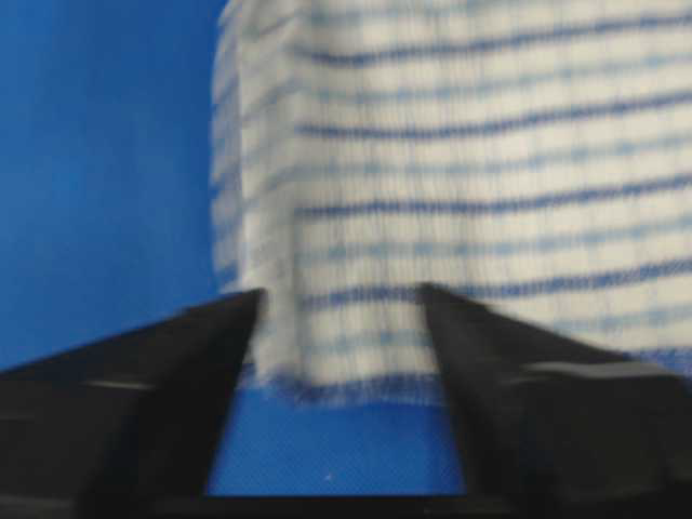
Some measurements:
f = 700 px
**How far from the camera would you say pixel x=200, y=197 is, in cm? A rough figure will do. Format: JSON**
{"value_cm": 24}

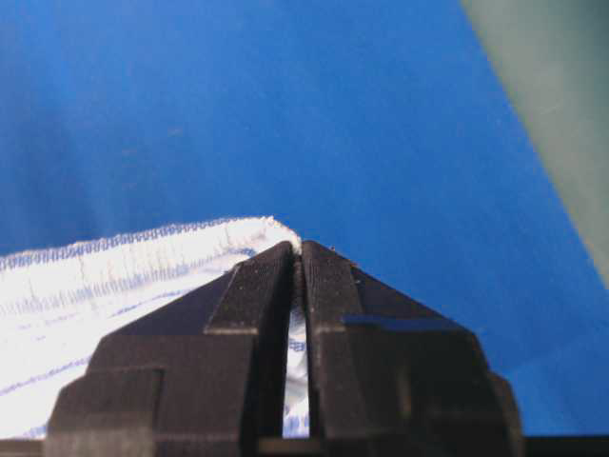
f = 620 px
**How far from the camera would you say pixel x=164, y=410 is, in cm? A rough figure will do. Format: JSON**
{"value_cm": 7}

